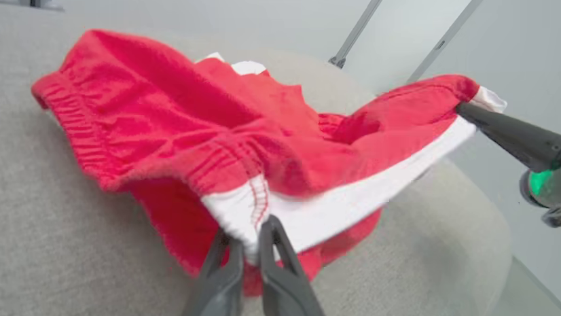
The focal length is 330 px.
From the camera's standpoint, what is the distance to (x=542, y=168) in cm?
26.2

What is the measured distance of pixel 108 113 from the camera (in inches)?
7.84

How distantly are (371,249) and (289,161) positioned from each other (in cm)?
19.0

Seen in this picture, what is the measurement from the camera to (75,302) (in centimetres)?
13.4

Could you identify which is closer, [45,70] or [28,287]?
[28,287]

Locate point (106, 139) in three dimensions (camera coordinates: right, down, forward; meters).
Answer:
(-0.100, -0.011, 0.189)

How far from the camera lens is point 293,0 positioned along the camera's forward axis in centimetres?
101.4

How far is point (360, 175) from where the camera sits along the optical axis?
0.154 m

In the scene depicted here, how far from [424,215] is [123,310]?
32.9 cm

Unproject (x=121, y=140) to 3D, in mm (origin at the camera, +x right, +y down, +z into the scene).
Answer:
(-92, -10, 190)

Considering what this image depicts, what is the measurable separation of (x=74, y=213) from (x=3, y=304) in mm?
54

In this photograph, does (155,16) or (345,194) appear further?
(155,16)

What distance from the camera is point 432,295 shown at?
0.923 ft

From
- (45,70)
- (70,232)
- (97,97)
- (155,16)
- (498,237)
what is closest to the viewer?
(70,232)

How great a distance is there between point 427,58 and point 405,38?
0.204 metres

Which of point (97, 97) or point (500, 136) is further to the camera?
point (500, 136)

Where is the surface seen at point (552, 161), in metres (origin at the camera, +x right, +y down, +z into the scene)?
(0.204, 0.003, 0.257)

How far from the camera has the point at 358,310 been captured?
0.729 ft

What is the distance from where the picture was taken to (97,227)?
0.543ft

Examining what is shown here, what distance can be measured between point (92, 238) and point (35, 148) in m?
0.068

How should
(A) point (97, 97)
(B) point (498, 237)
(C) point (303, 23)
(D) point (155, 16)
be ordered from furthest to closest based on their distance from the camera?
1. (C) point (303, 23)
2. (D) point (155, 16)
3. (B) point (498, 237)
4. (A) point (97, 97)

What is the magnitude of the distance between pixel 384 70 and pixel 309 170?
1.587 m

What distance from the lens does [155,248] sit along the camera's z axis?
0.174 metres
